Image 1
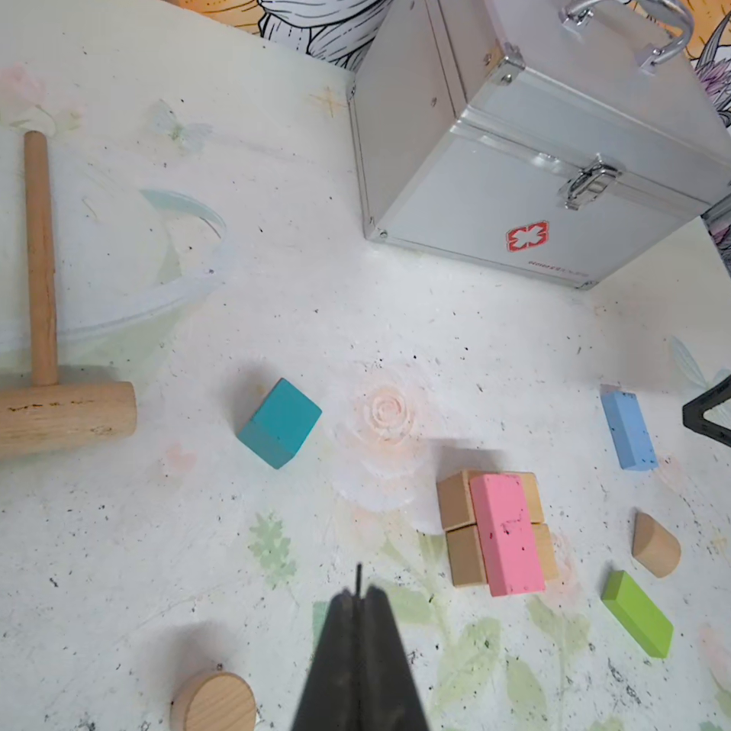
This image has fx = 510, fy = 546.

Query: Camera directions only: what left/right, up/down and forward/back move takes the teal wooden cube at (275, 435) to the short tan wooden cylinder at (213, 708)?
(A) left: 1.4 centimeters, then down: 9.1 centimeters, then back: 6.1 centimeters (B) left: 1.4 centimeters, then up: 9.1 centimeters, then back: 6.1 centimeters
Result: A
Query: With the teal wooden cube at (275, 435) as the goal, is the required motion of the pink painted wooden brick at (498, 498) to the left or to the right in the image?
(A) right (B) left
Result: B
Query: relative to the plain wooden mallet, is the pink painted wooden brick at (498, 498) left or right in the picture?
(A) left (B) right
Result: B
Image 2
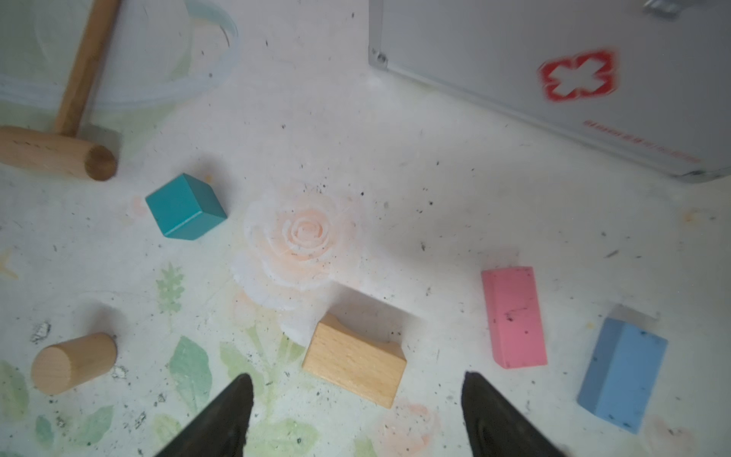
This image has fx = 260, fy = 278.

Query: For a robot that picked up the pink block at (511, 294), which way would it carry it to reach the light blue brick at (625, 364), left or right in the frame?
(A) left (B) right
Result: B
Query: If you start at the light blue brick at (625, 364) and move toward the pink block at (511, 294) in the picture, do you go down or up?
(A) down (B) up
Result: B
